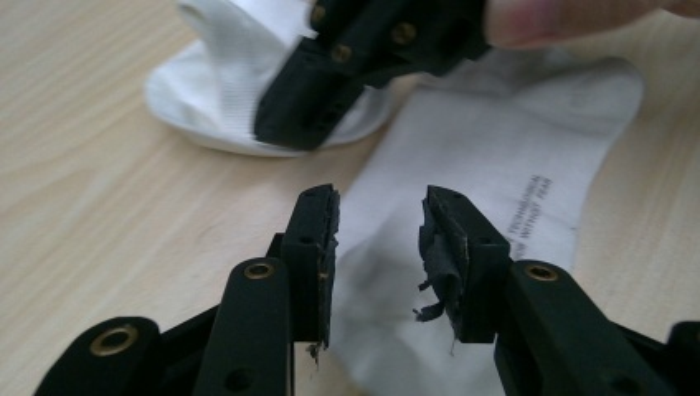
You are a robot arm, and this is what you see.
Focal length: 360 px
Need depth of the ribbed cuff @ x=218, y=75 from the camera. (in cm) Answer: About 14.4 centimeters
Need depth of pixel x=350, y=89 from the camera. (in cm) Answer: About 11.6 centimeters
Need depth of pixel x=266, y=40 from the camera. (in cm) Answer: About 14.6 centimeters
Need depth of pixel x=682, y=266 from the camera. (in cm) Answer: About 12.7 centimeters
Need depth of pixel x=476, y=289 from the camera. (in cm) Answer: About 7.4 centimeters
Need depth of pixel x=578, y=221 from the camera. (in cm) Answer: About 13.5 centimeters
